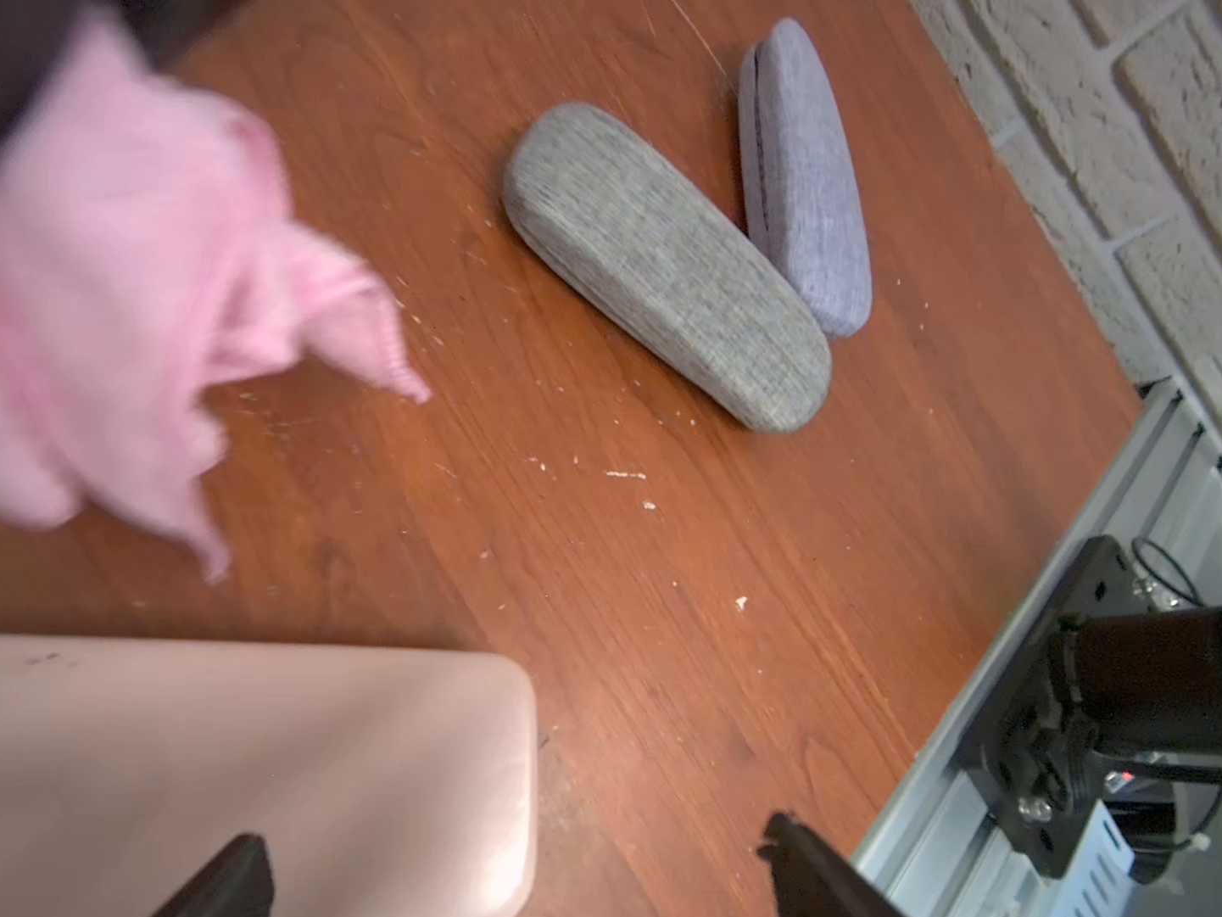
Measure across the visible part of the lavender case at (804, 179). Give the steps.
Real size ≈ 5.3 cm
Opposite edges: (743, 190), (855, 171)
Size in the image = √((855 − 743)² + (190 − 171)²) = 114 px
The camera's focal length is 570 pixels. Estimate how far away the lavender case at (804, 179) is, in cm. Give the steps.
Distance = focal length × real size ÷ size in the image = 570 × 5.3 ÷ 114 = 26.5 cm
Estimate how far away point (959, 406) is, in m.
0.33
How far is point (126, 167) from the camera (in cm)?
9.1
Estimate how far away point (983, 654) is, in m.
0.29
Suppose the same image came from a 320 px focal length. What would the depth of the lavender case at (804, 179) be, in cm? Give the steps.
Distance = focal length × real size ÷ size in the image = 320 × 5.3 ÷ 114 = 14.9 cm
